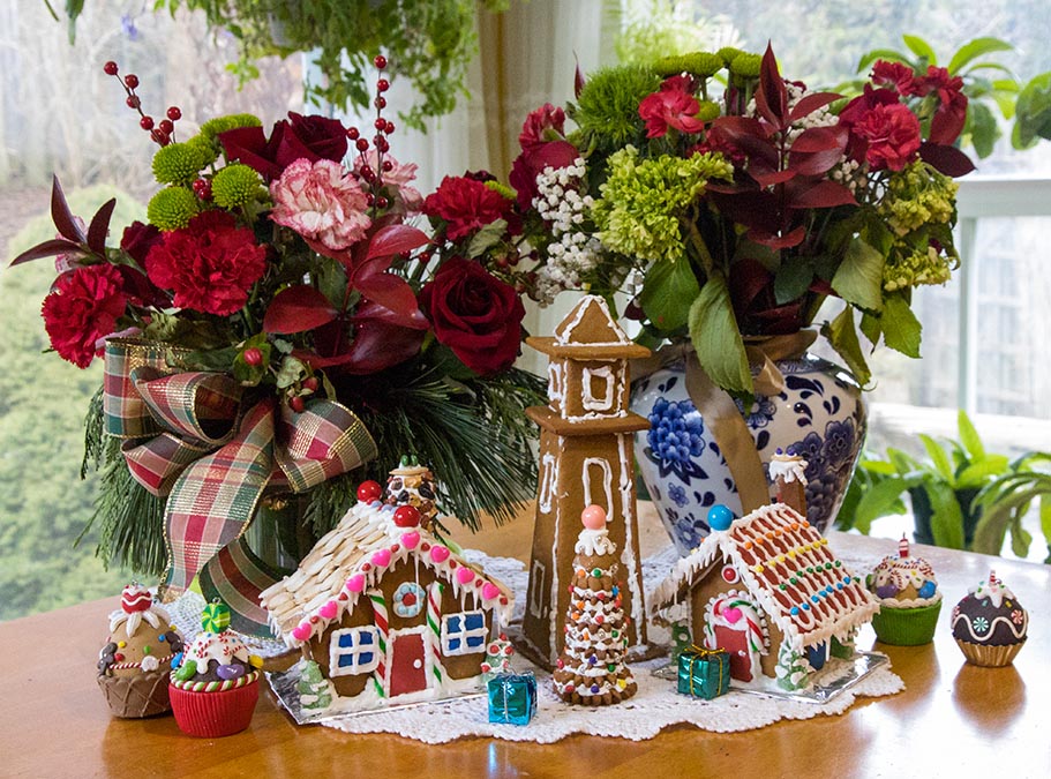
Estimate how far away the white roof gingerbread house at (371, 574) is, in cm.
86.5
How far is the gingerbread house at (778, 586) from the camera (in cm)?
90.0
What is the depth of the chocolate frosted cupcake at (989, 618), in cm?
97.3
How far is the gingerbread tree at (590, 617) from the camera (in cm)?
87.5
